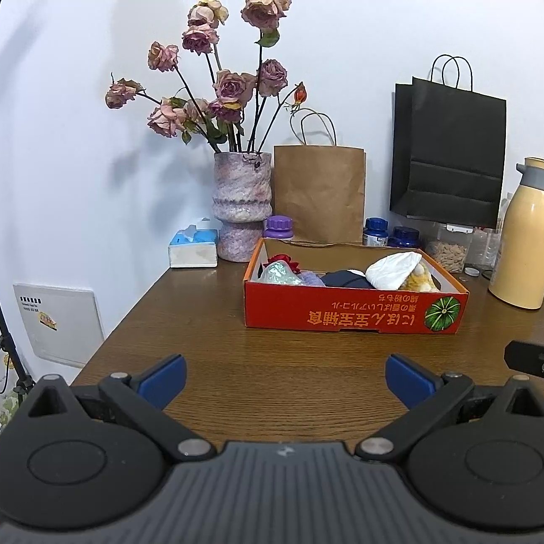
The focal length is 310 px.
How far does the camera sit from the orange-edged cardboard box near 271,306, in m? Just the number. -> 0.414
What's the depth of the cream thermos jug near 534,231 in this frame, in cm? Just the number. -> 46.9
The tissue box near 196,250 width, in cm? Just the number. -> 10.0
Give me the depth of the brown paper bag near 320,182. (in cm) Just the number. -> 65.4
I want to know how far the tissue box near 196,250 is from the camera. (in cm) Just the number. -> 62.6
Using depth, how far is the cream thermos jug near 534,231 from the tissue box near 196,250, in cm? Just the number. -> 69.3
